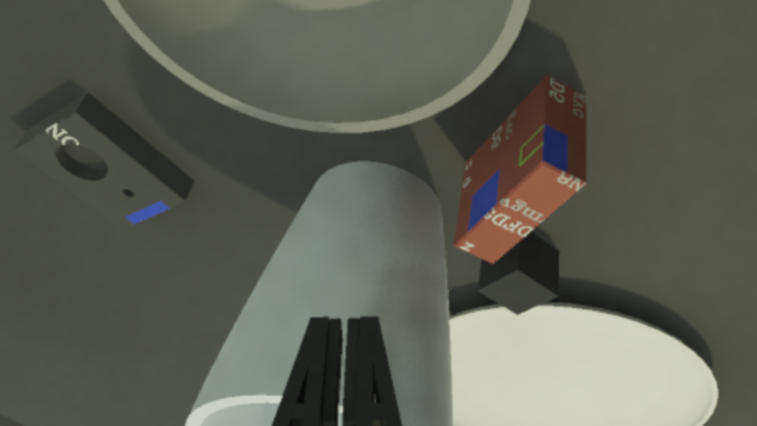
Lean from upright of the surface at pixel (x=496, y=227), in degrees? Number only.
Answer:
90
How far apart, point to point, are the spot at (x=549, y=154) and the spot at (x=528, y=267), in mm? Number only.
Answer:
91
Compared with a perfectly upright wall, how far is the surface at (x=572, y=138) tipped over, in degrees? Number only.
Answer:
0
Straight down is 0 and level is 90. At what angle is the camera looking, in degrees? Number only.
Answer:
51
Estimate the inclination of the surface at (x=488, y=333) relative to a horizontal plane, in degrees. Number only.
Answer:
0
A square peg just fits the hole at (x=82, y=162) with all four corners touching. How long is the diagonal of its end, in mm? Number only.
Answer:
23
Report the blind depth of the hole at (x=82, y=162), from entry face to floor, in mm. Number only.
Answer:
7
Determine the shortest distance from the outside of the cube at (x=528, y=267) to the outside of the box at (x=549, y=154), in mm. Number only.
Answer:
30
